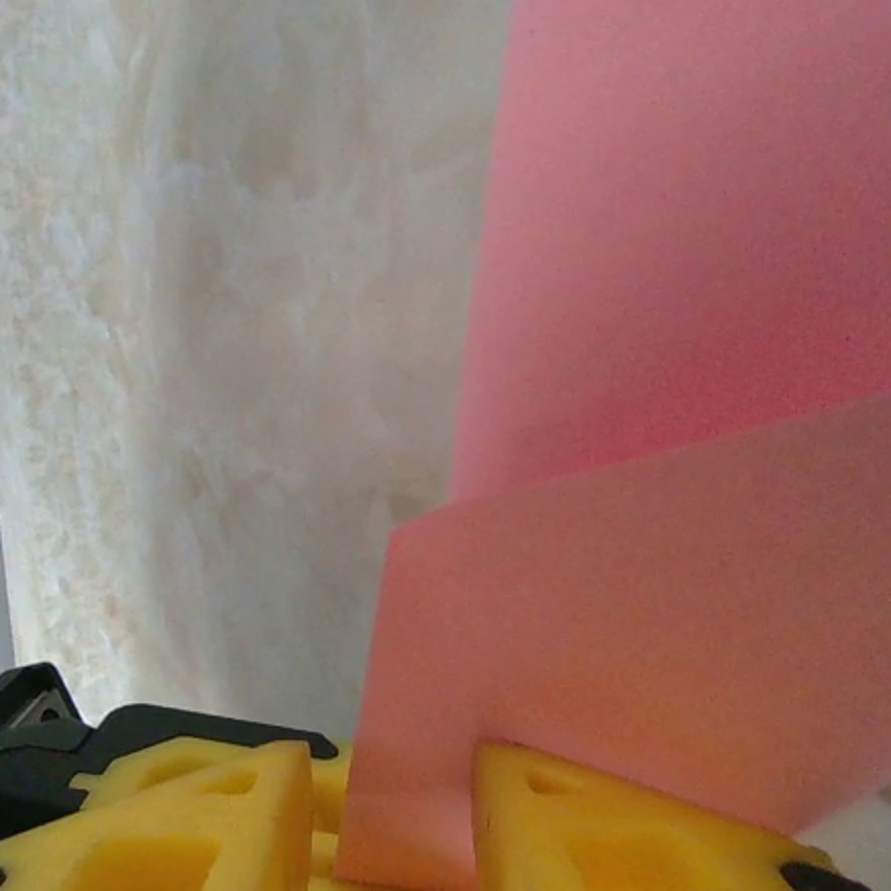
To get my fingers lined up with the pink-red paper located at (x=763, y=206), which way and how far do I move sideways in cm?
3.1cm to the right.
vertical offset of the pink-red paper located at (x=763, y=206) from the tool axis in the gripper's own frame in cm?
6.4cm up.
